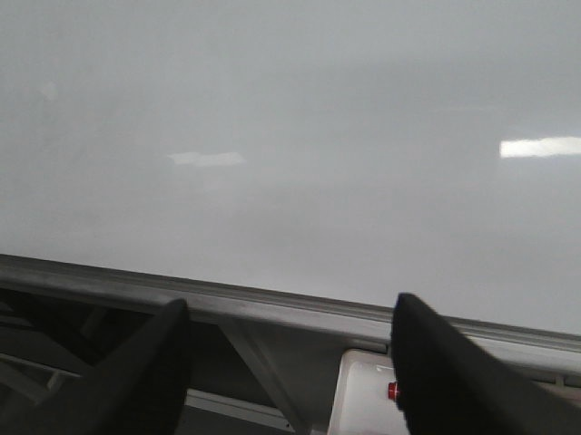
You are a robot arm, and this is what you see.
**depth from camera for point (395, 86)
Use centimetres.**
21.6

**Point to the board.**
(291, 136)

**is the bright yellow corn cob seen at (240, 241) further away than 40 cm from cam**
No bright yellow corn cob visible.

**Could you tell me how far apart point (534, 79) and point (473, 100) really are in centimetres?**
2.5

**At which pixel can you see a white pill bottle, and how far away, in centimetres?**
Can't see any white pill bottle.

